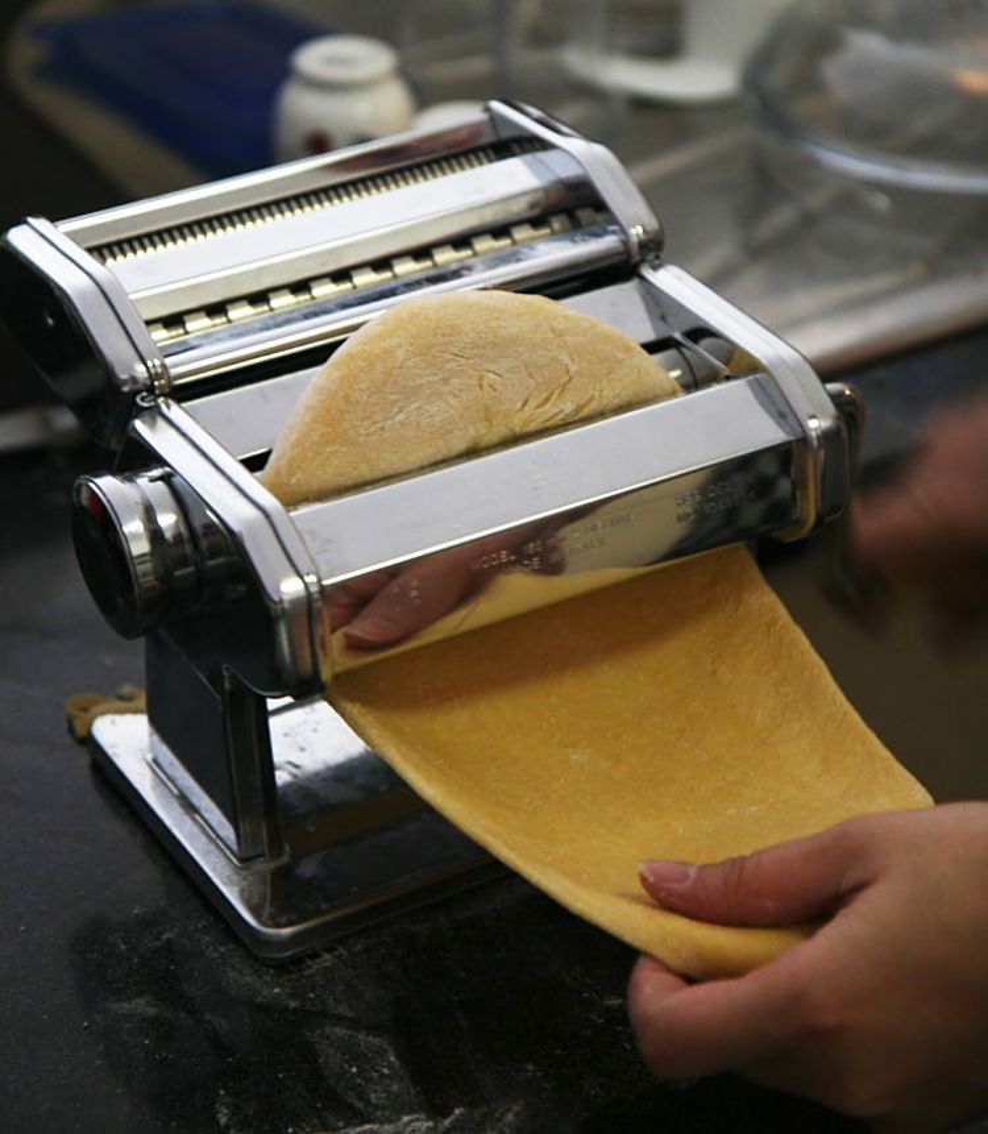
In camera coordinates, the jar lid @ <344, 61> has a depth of 145cm.
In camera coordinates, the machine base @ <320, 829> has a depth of 100cm.
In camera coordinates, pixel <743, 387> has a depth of 94cm.
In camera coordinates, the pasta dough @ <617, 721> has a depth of 94cm.
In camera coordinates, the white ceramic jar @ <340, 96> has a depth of 144cm.
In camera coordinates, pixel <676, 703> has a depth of 94cm.
